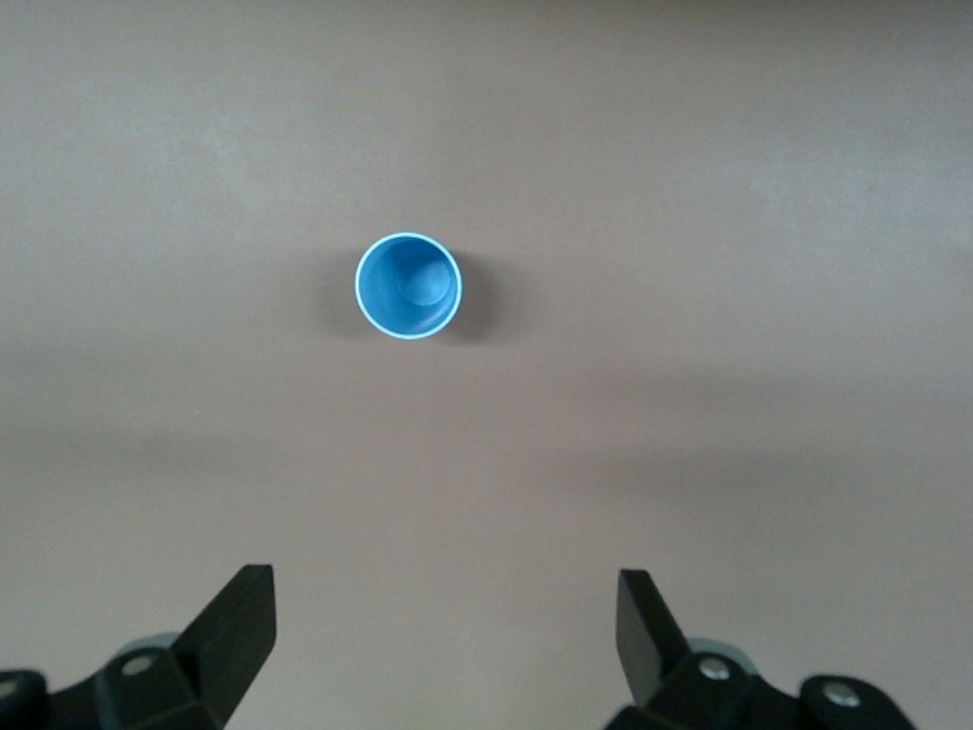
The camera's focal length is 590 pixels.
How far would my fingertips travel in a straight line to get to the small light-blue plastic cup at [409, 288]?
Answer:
~40.1 centimeters
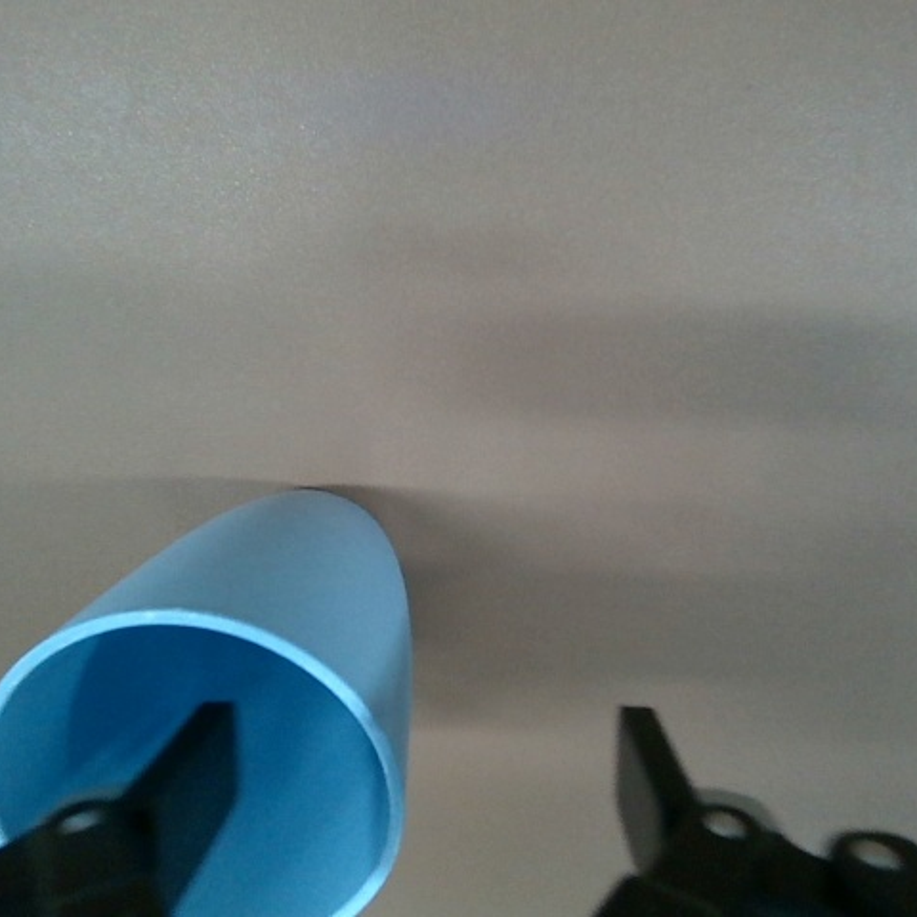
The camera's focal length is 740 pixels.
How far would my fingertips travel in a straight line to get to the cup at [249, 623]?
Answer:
~5.8 centimeters
